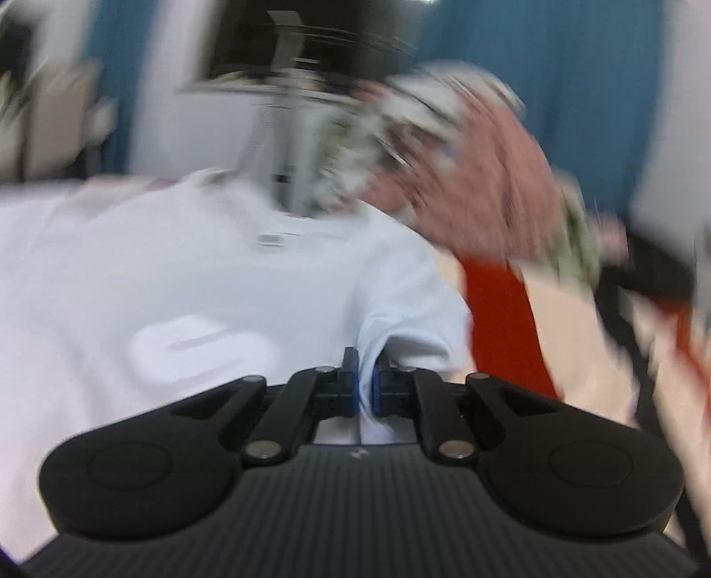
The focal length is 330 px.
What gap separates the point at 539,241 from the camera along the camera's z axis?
902mm

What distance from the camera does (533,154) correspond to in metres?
0.856

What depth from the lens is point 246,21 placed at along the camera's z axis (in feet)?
3.865

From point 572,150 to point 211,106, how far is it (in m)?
1.738

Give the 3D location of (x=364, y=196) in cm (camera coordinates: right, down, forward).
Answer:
(0.8, -23.5, 95.3)

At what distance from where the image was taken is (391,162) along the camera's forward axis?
94.3cm

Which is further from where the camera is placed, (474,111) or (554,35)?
(554,35)

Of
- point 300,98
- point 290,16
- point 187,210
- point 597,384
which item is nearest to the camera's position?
point 597,384

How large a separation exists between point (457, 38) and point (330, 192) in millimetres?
898

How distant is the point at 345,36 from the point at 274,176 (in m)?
0.773

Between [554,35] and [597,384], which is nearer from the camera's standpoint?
[597,384]

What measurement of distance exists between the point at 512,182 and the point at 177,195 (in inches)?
32.56

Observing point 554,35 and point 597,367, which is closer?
point 597,367

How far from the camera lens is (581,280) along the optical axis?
887 millimetres

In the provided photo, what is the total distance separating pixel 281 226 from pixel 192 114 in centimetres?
140.8

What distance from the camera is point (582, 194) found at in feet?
4.532

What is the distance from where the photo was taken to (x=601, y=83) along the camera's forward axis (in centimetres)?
110.2

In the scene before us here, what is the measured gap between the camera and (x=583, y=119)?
1.204 metres

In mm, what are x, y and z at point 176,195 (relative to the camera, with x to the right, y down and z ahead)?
(-195, -85, 303)

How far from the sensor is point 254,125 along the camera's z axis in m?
1.331

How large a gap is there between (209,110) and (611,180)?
6.771 ft

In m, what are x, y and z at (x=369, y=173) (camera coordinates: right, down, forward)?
(0.023, -0.312, 0.967)

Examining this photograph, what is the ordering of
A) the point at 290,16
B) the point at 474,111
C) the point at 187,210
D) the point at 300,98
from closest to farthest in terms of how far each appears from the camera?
the point at 187,210 → the point at 474,111 → the point at 300,98 → the point at 290,16
